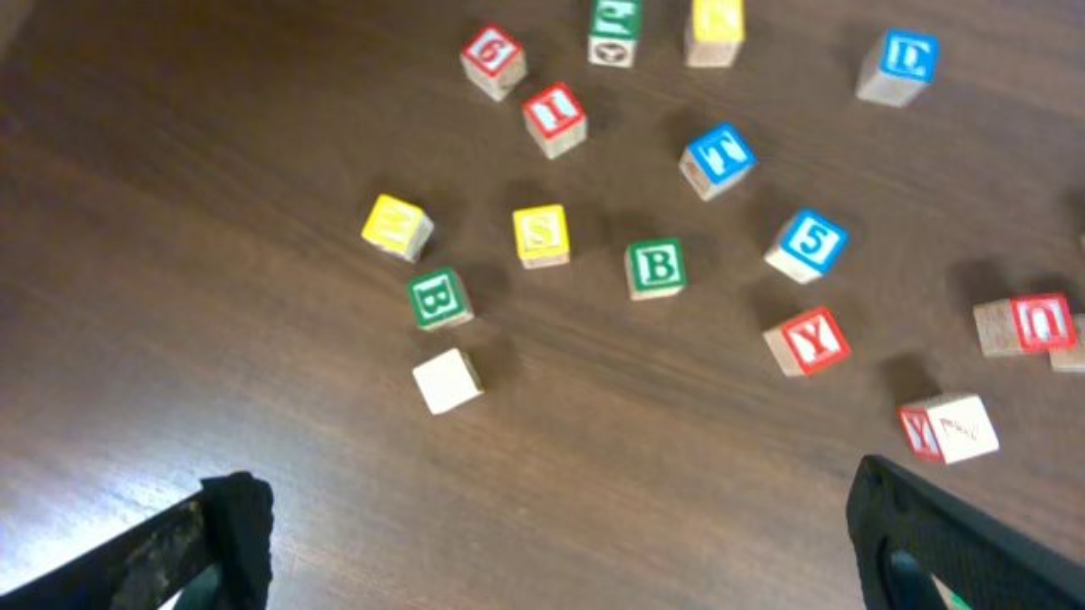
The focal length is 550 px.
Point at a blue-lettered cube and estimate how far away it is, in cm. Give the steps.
Location: (717, 161)
Edge pixels: (690, 180), (743, 141)
Apparent size = √((743 − 690)² + (180 − 141)²) = 66 px
True size ≈ 3.9 cm
Distance from the camera = focal length × true size / apparent size = 550 × 3.9 / 66 = 32.5 cm
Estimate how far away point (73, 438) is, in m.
0.371
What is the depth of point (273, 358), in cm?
36.9
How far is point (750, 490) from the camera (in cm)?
33.3
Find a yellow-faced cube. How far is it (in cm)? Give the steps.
Location: (536, 221)
Edge pixels: (537, 207), (546, 265)
Apparent size = √((546 − 537)² + (265 − 207)²) = 59 px
True size ≈ 3.7 cm
Distance from the camera = focal length × true size / apparent size = 550 × 3.7 / 59 = 34.5 cm
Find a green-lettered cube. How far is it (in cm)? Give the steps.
Location: (438, 297)
Edge pixels: (429, 275), (448, 326)
Apparent size = √((448 − 429)² + (326 − 275)²) = 54 px
True size ≈ 3.3 cm
Distance from the camera = focal length × true size / apparent size = 550 × 3.3 / 54 = 33.6 cm
